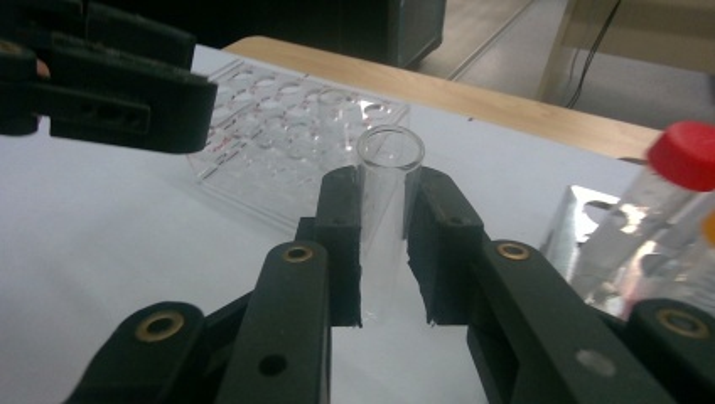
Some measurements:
which one is more distant pixel column 277, row 285 or pixel column 177, row 298
A: pixel column 177, row 298 B: pixel column 277, row 285
A
Tell me whether pixel column 415, row 53 is closer to the camera than pixel column 186, row 251.
A: Yes B: No
B
which of pixel column 145, row 54 and pixel column 712, row 271 does the camera see from farther away
A: pixel column 145, row 54 B: pixel column 712, row 271
A
How far does pixel column 712, row 271 sit from pixel column 186, row 251?
A: 394 mm B: 267 mm
B
Depth of pixel column 218, row 36 from the viewer?
A: 1333 mm B: 868 mm
A
How much distance lies between pixel column 277, row 285 and pixel column 177, row 298, point to point?
A: 201 mm B: 47 mm C: 77 mm D: 124 mm
A
Can you estimate how far pixel column 218, row 36 is from pixel column 145, row 54?
A: 1359 mm B: 2653 mm
A
